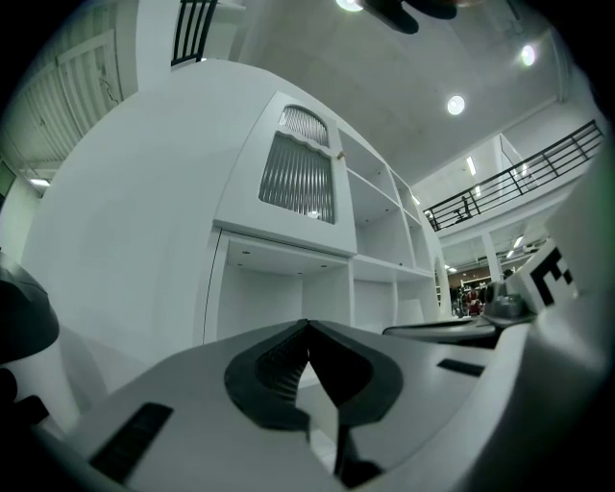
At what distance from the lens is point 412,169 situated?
3671 mm

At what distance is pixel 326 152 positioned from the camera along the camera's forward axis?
396 mm

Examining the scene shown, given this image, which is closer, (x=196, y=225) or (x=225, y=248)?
(x=225, y=248)

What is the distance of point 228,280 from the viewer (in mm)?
414

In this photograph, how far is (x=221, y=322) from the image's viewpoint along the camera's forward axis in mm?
368

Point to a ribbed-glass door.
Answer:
[299, 175]

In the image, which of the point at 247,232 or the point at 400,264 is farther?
the point at 400,264

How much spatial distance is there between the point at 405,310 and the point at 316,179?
0.753m

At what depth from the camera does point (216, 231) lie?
20.6 cm

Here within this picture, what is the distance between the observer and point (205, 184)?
0.472m

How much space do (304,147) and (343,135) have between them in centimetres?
40.8

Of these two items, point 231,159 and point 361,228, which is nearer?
point 231,159

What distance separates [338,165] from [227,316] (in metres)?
0.572

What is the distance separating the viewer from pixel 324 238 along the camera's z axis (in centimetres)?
29.0

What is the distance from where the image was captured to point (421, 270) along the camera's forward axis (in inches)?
22.80

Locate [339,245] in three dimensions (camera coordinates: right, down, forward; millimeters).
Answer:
(70, -3, 306)

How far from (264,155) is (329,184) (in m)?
0.176

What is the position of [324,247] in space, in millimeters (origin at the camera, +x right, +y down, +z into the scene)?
(35, 1, 291)
